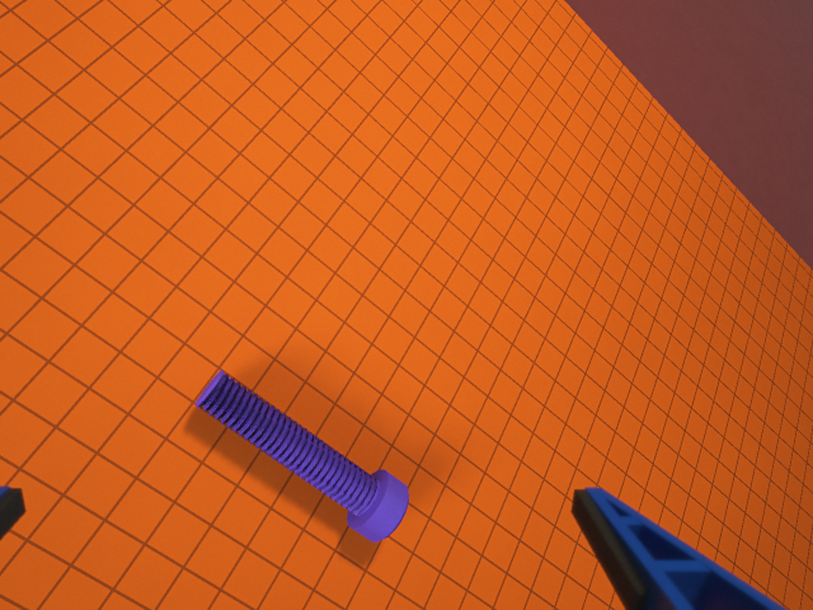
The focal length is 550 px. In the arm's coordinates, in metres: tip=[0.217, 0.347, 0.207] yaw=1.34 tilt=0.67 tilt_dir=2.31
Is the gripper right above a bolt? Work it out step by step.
Bolt: pixel (310, 458)
Spot straight below the gripper: (183, 466)
Error right in the image ≈ 0.051 m
Error up in the image ≈ 0.005 m
Image right, in the arm's axes = (cos(yaw), sin(yaw)) = (cos(1.34), sin(1.34)) = (0.229, 0.973)
Image up, in the arm's axes = (-sin(yaw), cos(yaw)) = (-0.973, 0.229)
Move = error right × image right + error up × image up = 0.051 × (0.229, 0.973) + 0.005 × (-0.973, 0.229) = (0.007, 0.051) m
Target = tip + move = (0.217, 0.347) + (0.007, 0.051) = (0.224, 0.398) m
Length of the move = √(0.007² + 0.051²) = 0.051 m
Lined up (within 0.02 m)? 0.051 ≥ 0.02, so no
